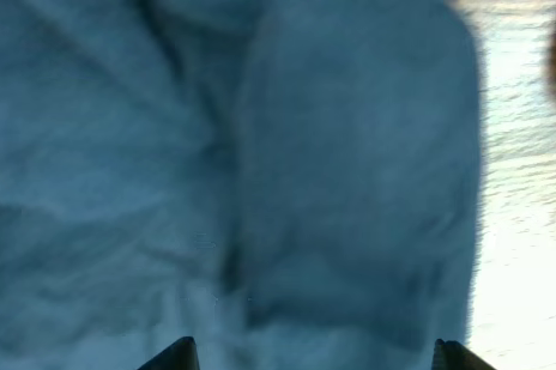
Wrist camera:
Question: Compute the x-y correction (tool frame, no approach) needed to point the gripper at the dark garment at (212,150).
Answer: 32 millimeters left, 41 millimeters up.

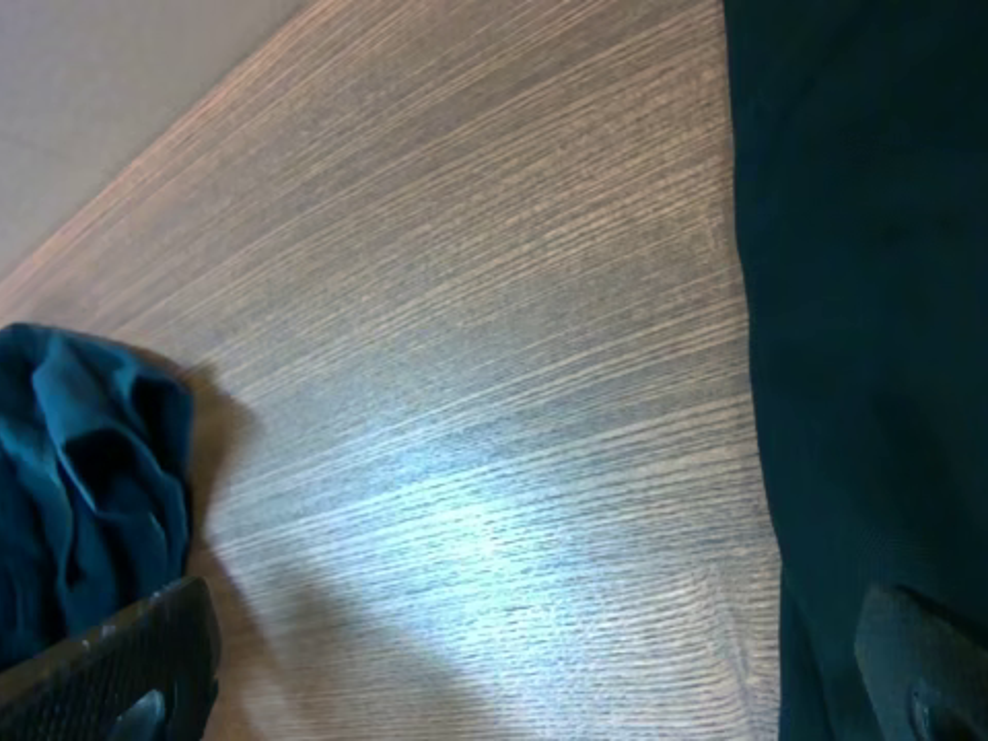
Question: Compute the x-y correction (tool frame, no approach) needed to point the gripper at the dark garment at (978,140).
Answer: 101 millimeters right, 55 millimeters up.

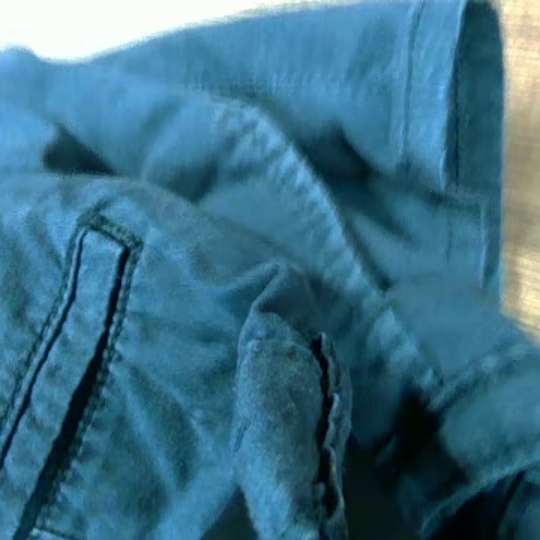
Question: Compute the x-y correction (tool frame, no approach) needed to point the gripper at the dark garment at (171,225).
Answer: 34 millimeters left, 33 millimeters up.

